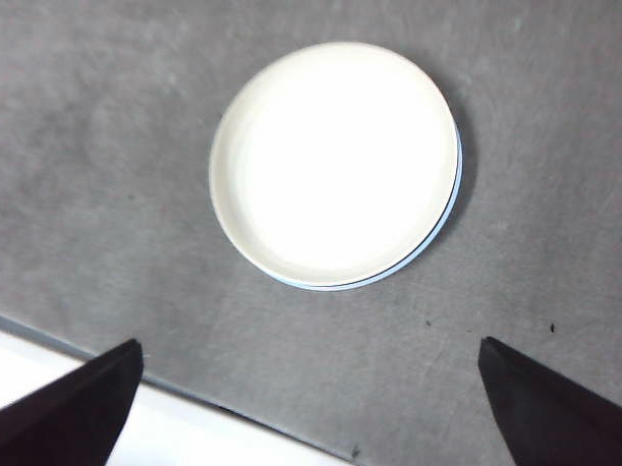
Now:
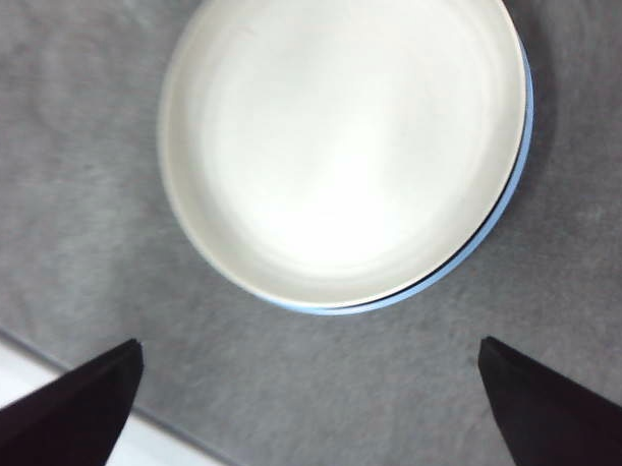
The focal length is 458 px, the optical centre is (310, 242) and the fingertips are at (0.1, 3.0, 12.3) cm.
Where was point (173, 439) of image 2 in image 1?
[198, 404]
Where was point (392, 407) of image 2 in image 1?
[374, 360]
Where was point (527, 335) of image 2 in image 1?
[464, 303]
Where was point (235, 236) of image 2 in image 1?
[260, 243]
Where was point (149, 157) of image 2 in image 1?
[186, 190]
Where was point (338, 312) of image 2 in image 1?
[337, 288]
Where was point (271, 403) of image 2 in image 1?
[282, 366]
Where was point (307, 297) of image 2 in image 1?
[315, 279]
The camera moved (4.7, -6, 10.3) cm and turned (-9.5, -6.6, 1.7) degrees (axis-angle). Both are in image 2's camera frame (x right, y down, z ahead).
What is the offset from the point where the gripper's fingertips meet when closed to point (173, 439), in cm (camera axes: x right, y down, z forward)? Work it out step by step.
Match in image 1: (198, 404)
Lens distortion: small
Without the rotation = (198, 404) rotated by (9.5, 6.6, -1.7) degrees = (260, 322)
Disparity in y = 322 - 439 = -117 px
Pixels from centre = 322 - 242 = 80 px
Depth = (focal length × move down - pixels from centre × move ahead) / disparity = (458 × (-6) - 80 × 10.3) / (-117) = (-2748 - 824) / (-117) = -3572 / (-117) = 30.5 cm
Right of the camera = (x - centre x) × depth / focal length = (173 - 310) × 30.5 / 458 = -9.1 cm
Down from the camera = (y - centre y) × depth / focal length = (439 - 242) × 30.5 / 458 = 13.1 cm
From the fingertips = (right, down, depth) - fingertips = (-9.1, 13.1, 30.5) - (0.1, 3.0, 12.3) = (-9.2, 10.1, 18.2) cm
Between the fingers? no
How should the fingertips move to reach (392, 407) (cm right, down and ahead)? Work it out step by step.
Match in image 1: (374, 360)
Lens distortion: small
Without the rotation = (374, 360) rotated by (9.5, 6.6, -1.7) degrees = (429, 281)
Disparity in y = 281 - 407 = -126 px
Pixels from centre = 281 - 242 = 39 px
Depth = (focal length × move down - pixels from centre × move ahead) / disparity = (458 × (-6) - 39 × 10.3) / (-126) = (-2748 - 401.7) / (-126) = -3149.7 / (-126) = 25.0 cm
Right of the camera = (x - centre x) × depth / focal length = (392 - 310) × 25.0 / 458 = 4.5 cm
Down from the camera = (y - centre y) × depth / focal length = (407 - 242) × 25.0 / 458 = 9.0 cm
From the fingertips = (right, down, depth) - fingertips = (4.5, 9.0, 25.0) - (0.1, 3.0, 12.3) = (4.4, 6.0, 12.7) cm
Between the fingers? no
